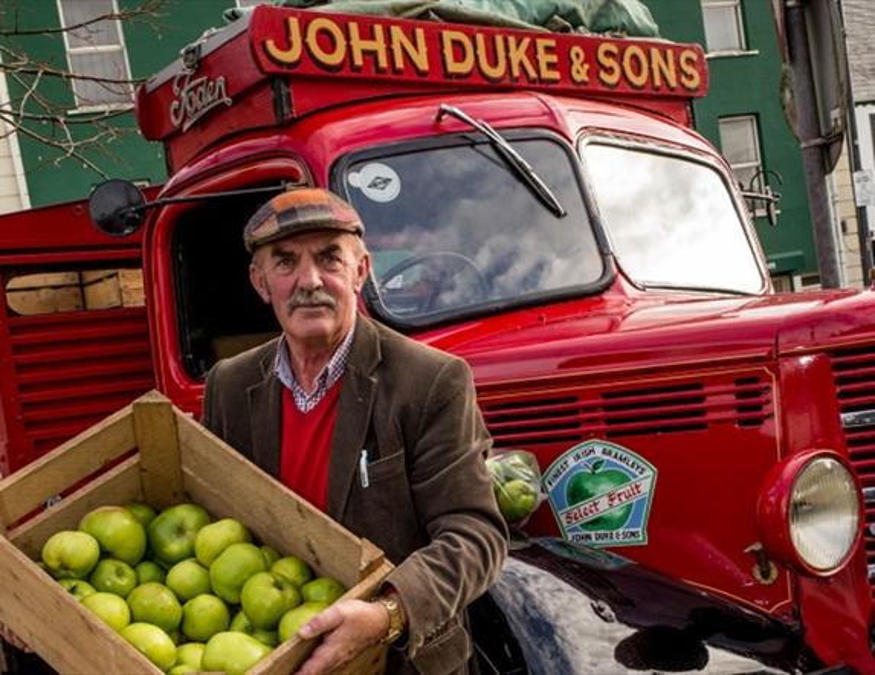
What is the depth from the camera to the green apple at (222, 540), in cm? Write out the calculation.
Opposite edges: (195, 556), (244, 526)
True size parallel to the image plane ≈ 11.7 cm
Size in the image = √((244 - 195)² + (556 - 526)²) = 57 px
Focal length ≈ 1160 px
Distance from the camera = focal length · true size / size in the image = 1160 · 11.7 / 57 = 238.1 cm
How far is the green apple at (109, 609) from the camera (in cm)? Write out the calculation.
Opposite edges: (92, 593), (129, 624)
True size parallel to the image plane ≈ 9.0 cm
Size in the image = √((129 - 92)² + (624 - 593)²) = 48 px
Distance from the camera = focal length · true size / size in the image = 1160 · 9.0 / 48 = 217.5 cm
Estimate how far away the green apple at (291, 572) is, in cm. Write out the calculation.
Opposite edges: (275, 560), (309, 580)
True size parallel to the image plane ≈ 7.7 cm
Size in the image = √((309 - 275)² + (580 - 560)²) = 39 px
Distance from the camera = focal length · true size / size in the image = 1160 · 7.7 / 39 = 229.0 cm
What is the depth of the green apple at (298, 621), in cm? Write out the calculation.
Opposite edges: (279, 642), (323, 602)
True size parallel to the image plane ≈ 10.8 cm
Size in the image = √((323 - 279)² + (642 - 602)²) = 59 px
Distance from the camera = focal length · true size / size in the image = 1160 · 10.8 / 59 = 212.3 cm
